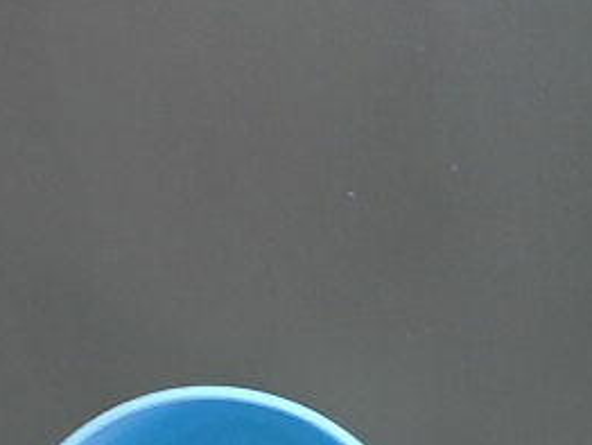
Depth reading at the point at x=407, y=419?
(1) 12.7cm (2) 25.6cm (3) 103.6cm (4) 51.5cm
2
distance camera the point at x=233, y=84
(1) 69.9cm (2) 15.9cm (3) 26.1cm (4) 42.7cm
3
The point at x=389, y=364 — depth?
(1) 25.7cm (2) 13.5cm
1
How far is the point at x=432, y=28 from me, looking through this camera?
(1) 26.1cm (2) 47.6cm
1
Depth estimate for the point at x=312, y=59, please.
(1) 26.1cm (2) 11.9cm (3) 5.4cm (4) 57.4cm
1
